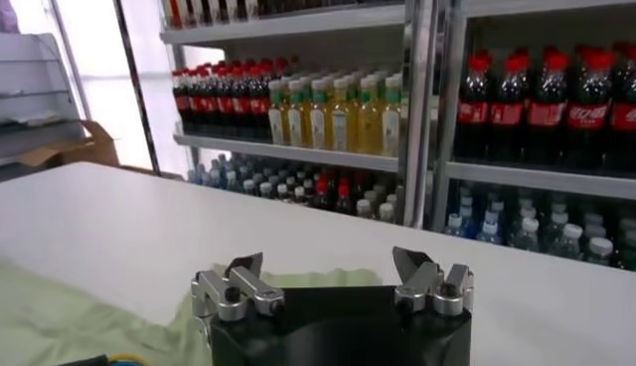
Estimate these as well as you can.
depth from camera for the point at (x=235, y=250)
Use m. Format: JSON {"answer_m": 0.376}
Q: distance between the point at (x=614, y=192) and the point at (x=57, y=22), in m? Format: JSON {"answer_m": 3.375}
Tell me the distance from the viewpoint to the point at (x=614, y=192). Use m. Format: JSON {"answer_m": 0.651}
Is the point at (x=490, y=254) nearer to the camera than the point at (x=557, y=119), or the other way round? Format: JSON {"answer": "point at (x=490, y=254)"}
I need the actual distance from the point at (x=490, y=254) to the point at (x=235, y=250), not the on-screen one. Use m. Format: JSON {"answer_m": 0.276}
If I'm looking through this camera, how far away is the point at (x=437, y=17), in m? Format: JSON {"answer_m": 0.636}
